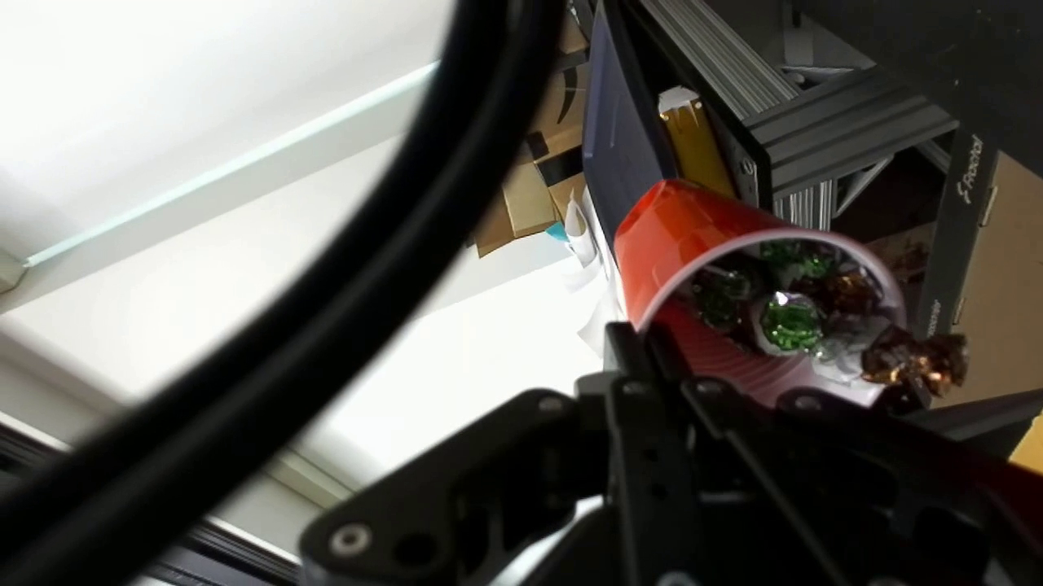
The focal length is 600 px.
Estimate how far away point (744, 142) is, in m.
0.491
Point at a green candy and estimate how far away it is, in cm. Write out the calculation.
Position in the image: (791, 318)
Edge pixels: (791, 293), (791, 351)
Size in pixels = 351 - 293 = 58 px
Real size: about 1.7 cm
Distance from the camera = focal length * real size / size in pixels = 600 * 1.7 / 58 = 17.6 cm
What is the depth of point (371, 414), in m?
2.201
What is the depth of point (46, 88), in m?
1.448
